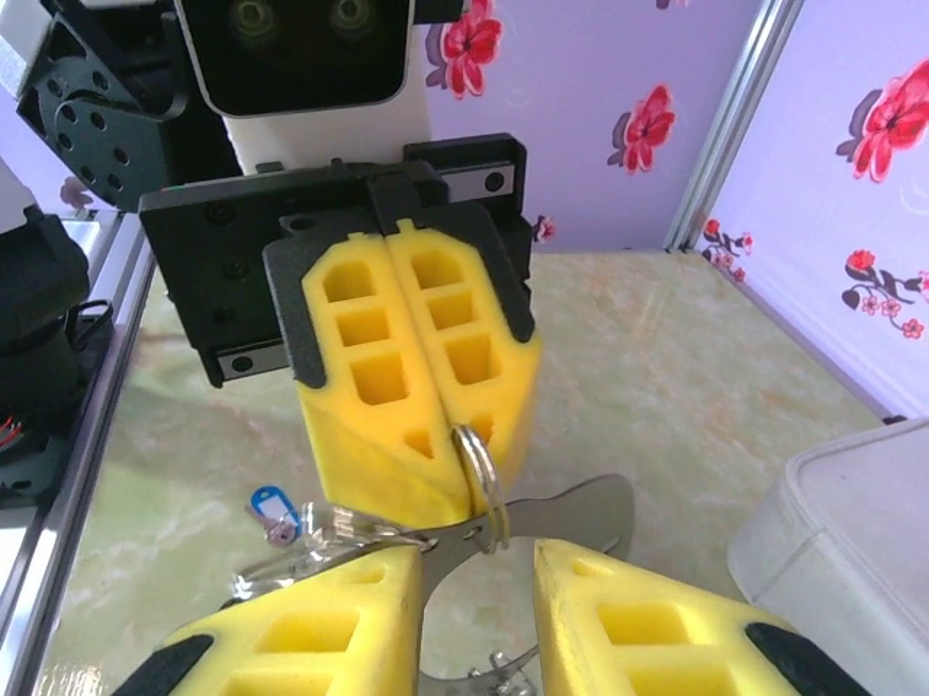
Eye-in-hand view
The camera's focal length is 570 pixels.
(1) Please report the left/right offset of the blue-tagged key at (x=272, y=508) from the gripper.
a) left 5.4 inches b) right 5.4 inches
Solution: a
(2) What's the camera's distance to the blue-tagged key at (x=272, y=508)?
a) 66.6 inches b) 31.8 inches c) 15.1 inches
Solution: c
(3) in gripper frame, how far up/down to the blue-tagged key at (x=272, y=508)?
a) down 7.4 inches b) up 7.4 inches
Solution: a
